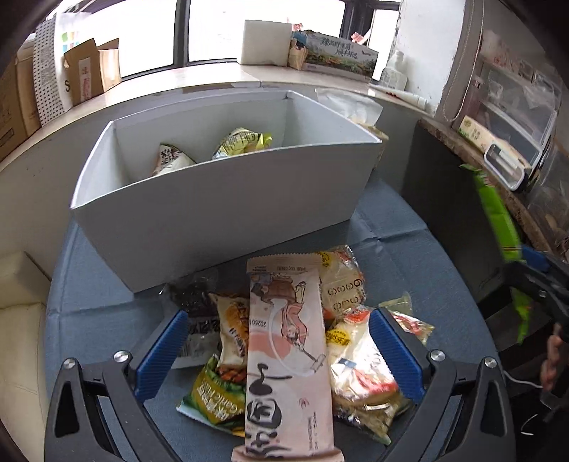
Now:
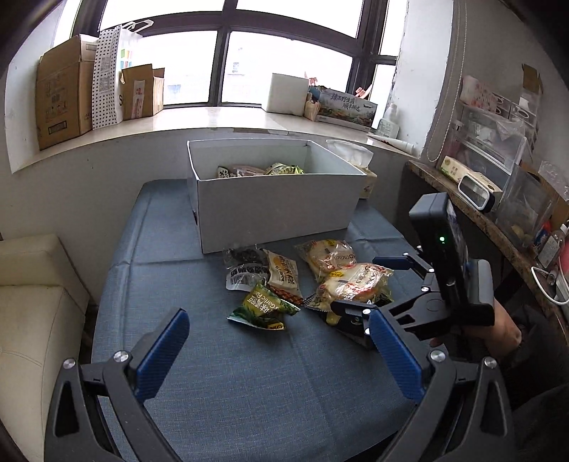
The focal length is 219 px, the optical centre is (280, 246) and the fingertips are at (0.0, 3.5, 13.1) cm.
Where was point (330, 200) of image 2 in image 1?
[322, 185]
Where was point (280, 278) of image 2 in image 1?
[239, 352]
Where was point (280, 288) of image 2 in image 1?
[241, 371]
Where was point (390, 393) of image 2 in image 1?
out of view
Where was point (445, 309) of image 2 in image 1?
out of view
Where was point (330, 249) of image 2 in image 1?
[324, 273]
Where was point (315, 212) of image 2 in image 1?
[297, 208]
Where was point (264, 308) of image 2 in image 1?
[221, 413]
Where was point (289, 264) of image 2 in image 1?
[253, 317]
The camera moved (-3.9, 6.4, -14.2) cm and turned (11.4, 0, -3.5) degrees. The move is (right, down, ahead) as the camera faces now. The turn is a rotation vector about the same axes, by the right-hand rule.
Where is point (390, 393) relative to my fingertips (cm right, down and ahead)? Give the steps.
Match in image 1: out of view, so can't triangulate
Depth ≈ 19.2 cm
Right of the camera ≈ 13.0 cm
Down from the camera ≈ 17.5 cm
From the fingertips = (right, down, depth) − fingertips = (13.0, 17.5, 19.2) − (0.0, 3.5, 13.1) = (13.0, 14.0, 6.1) cm
Between the fingers? no
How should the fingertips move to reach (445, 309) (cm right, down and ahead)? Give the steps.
Match in image 1: out of view, so can't triangulate
Depth ≈ 13.9 cm
Right of the camera ≈ 13.8 cm
Down from the camera ≈ 5.3 cm
From the fingertips = (right, down, depth) − fingertips = (13.8, 5.3, 13.9) − (0.0, 3.5, 13.1) = (13.8, 1.8, 0.8) cm
Between the fingers? no
